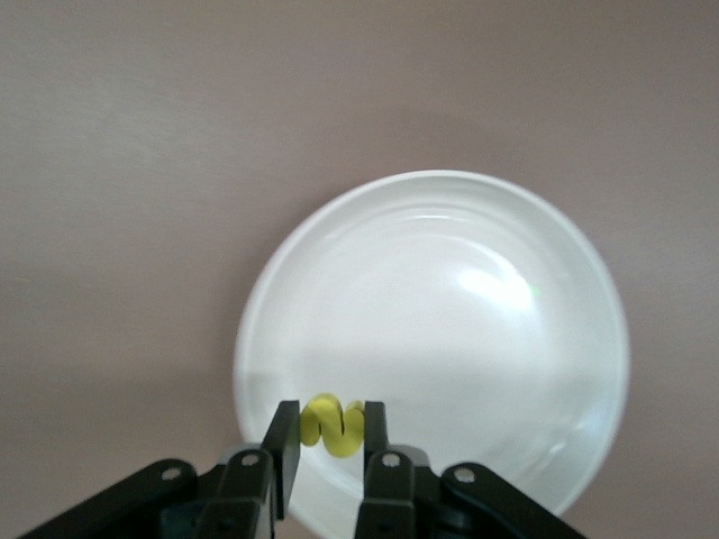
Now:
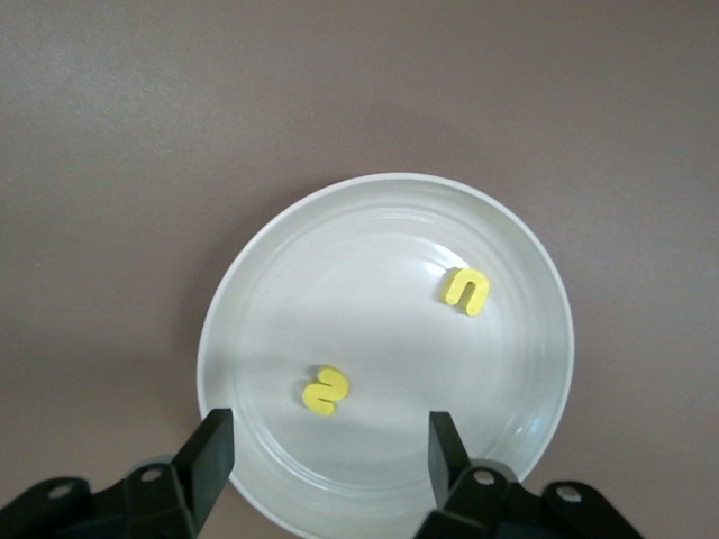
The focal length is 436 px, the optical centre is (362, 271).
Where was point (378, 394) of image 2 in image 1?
[421, 402]
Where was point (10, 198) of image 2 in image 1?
[61, 225]
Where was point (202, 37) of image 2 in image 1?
[230, 61]
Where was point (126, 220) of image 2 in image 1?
[165, 239]
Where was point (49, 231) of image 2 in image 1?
[96, 254]
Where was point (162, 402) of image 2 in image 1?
[205, 417]
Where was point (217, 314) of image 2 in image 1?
[254, 323]
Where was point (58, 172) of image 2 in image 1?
[103, 197]
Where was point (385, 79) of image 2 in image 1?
[407, 84]
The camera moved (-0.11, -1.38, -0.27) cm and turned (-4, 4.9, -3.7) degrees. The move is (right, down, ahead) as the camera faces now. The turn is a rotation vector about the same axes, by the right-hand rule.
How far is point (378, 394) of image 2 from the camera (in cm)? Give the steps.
Same point in image 1: (421, 402)
Lens distortion: small
Without the rotation = (421, 402) rotated by (4, -4.9, 3.7) degrees = (375, 371)
Disparity in y = 371 - 394 = -23 px
Pixels from centre = 371 - 271 = 100 px
Depth = (focal length * move down - pixels from centre * move ahead) / disparity = (436 * (-1.38) - 100 * (-0.27)) / (-23) = (-601.68 - (-27)) / (-23) = -574.68 / (-23) = 25.0 cm
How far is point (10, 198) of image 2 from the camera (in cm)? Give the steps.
Same point in image 1: (61, 225)
Lens distortion: small
Without the rotation = (61, 225) rotated by (4, -4.9, 3.7) degrees = (3, 168)
Disparity in y = 168 - 198 = -30 px
Pixels from centre = 168 - 271 = -103 px
Depth = (focal length * move down - pixels from centre * move ahead) / disparity = (436 * (-1.38) - (-103) * (-0.27)) / (-30) = (-601.68 - 27.81) / (-30) = -629.49 / (-30) = 21.0 cm
